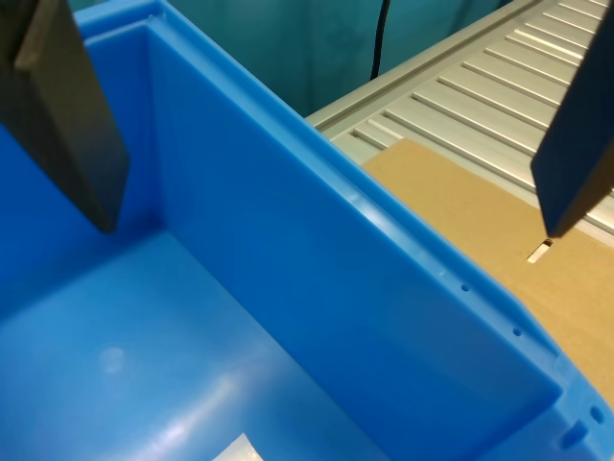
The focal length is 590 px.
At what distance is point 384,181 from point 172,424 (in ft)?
0.761

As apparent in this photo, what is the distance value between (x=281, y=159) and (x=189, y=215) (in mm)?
99

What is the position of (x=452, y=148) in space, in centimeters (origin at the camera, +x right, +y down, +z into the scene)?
(11.2, -6.3, 46.5)

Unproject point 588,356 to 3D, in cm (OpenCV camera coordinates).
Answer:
(15.2, 7.0, 32.6)

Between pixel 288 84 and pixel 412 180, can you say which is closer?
pixel 412 180

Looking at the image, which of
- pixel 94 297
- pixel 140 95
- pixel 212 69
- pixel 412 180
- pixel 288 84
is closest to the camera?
pixel 212 69

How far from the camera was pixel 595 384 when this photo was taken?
31.4 centimetres

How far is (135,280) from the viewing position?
0.309 m

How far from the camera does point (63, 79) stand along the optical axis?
95 mm

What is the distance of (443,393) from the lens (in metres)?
0.217

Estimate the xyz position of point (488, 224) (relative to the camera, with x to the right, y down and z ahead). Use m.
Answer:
(0.120, -0.003, 0.398)

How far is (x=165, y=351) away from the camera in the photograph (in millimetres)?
286

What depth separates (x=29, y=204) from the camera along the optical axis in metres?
0.261

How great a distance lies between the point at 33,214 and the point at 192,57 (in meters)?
0.104

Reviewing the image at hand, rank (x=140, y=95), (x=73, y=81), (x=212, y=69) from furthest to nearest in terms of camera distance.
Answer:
(x=140, y=95) → (x=212, y=69) → (x=73, y=81)

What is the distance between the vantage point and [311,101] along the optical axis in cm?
66.6

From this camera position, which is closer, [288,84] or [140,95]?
[140,95]

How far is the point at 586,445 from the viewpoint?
0.563 feet

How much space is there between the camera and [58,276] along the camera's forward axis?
0.300 m

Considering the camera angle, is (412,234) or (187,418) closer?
(412,234)

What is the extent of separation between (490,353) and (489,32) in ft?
1.629

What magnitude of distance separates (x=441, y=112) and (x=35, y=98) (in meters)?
0.449

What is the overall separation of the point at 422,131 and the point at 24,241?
0.314 meters
